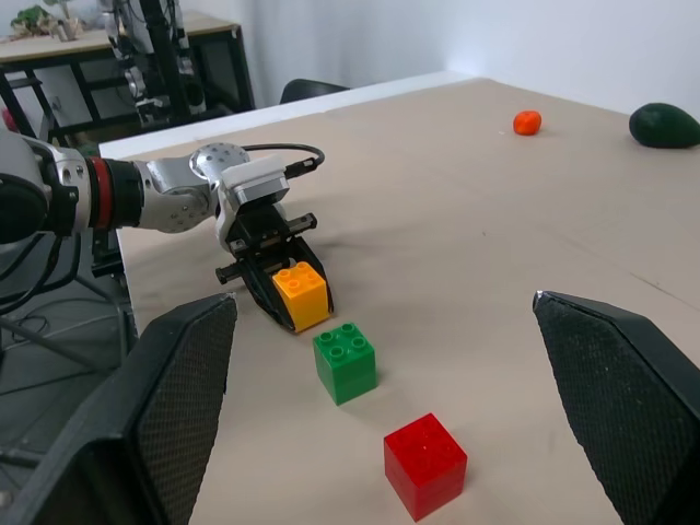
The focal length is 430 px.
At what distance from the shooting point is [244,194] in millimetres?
317

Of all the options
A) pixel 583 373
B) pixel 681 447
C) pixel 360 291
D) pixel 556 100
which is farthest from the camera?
pixel 556 100

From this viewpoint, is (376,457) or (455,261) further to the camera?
(455,261)

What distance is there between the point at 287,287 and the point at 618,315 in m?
0.266

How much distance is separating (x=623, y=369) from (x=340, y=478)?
0.200m

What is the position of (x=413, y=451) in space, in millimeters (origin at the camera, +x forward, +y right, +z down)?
(214, 34, 95)

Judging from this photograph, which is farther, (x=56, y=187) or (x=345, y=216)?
(x=345, y=216)

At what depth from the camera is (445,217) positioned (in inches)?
18.42

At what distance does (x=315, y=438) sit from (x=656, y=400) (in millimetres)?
223

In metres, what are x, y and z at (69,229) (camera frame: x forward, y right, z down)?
(0.329, -0.213, -0.025)

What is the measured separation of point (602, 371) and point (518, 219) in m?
0.404

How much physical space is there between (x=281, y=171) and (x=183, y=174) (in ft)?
0.342

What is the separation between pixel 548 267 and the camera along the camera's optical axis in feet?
1.245

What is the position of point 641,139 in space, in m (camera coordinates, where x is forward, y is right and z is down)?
(0.592, 0.407, -0.169)

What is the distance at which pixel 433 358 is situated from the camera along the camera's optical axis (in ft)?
0.992

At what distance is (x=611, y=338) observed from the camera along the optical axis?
0.074 metres

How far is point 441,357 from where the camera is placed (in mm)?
303

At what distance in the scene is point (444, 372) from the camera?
0.955ft

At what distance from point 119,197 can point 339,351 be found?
21.9 cm

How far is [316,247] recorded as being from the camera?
1.425 ft

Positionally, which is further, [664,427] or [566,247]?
[566,247]

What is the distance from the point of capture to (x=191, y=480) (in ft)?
0.233

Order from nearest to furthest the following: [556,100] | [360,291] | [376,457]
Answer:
[376,457]
[360,291]
[556,100]
